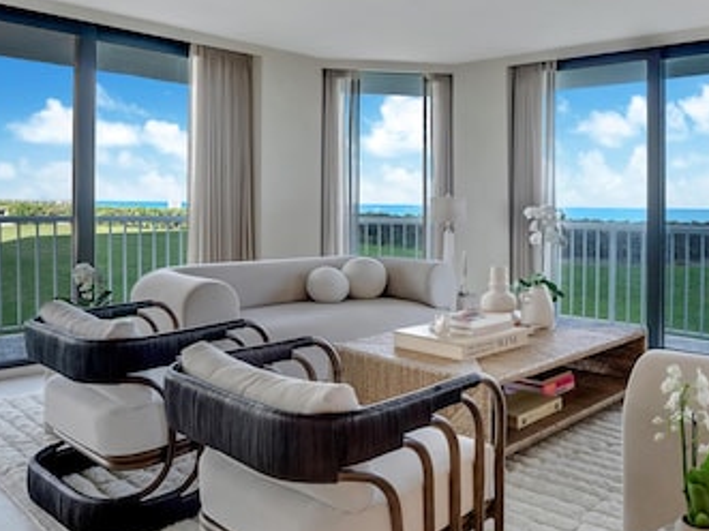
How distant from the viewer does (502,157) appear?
5.32 meters

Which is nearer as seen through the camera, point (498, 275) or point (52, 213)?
point (498, 275)

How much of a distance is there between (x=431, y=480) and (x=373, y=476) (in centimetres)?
20

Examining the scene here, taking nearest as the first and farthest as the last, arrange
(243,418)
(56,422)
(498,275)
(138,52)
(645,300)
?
(243,418)
(56,422)
(498,275)
(645,300)
(138,52)

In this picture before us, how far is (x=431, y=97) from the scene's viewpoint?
18.8ft

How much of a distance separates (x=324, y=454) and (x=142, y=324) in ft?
7.77

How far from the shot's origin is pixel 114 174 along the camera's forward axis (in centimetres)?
659

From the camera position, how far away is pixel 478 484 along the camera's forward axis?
1660 millimetres

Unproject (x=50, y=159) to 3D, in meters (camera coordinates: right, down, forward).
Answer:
(-2.73, -1.03, 6.32)

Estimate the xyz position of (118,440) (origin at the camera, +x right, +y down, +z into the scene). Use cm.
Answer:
(-76, 57, 233)

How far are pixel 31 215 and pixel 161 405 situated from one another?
12.2 feet

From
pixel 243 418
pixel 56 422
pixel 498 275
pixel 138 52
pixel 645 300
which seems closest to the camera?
pixel 243 418

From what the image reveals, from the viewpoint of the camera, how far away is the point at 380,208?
610 cm

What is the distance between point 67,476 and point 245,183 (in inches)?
121

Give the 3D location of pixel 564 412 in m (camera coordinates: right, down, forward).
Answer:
(1.10, 0.76, 3.06)

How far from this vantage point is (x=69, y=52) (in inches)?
207

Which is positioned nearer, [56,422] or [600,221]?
[56,422]

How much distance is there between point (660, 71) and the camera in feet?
14.2

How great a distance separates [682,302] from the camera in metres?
4.70

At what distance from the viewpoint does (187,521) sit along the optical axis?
2511 millimetres

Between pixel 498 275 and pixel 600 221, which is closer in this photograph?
pixel 498 275

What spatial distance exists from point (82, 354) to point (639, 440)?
1799 mm

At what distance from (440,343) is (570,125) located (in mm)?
3152
